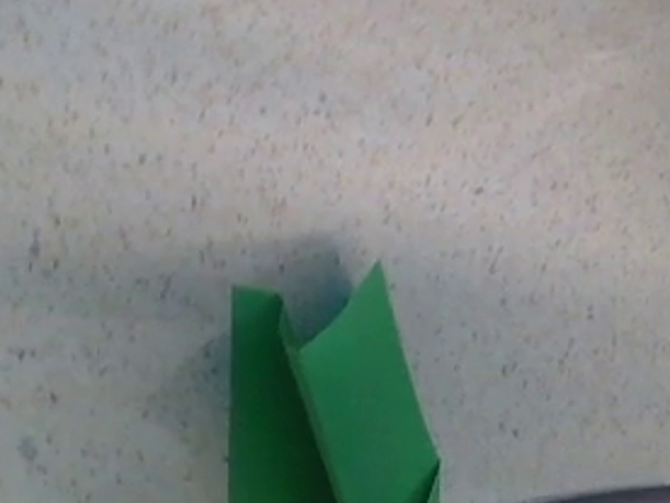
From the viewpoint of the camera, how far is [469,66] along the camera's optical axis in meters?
0.537

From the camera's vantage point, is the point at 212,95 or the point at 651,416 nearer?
the point at 212,95

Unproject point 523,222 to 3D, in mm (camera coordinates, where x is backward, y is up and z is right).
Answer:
(-530, 16, 103)

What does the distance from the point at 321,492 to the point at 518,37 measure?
12.41 inches

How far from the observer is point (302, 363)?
35.7cm

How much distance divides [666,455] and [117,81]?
14.99 inches

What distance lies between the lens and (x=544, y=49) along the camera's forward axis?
59.1 cm

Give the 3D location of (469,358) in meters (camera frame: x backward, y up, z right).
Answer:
(-0.473, -0.053, 0.066)

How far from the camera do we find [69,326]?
34.0 cm

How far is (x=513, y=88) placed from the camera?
1.834 feet

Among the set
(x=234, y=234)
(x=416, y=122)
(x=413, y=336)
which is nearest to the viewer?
(x=234, y=234)

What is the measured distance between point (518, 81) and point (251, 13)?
193 mm

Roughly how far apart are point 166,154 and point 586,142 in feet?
1.000

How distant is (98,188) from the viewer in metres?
0.363

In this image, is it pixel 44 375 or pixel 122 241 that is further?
pixel 122 241

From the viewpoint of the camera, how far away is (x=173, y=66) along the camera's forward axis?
1.324 ft

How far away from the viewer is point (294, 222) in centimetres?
42.4

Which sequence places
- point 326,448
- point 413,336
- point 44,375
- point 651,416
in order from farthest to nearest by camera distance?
point 651,416 > point 413,336 > point 326,448 > point 44,375

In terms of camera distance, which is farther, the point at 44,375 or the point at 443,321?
the point at 443,321

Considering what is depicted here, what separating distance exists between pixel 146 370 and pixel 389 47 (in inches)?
9.09

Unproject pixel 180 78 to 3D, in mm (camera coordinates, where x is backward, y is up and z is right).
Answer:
(-404, 74, -66)

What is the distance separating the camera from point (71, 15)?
37.7cm

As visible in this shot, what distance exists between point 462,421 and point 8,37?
268 mm
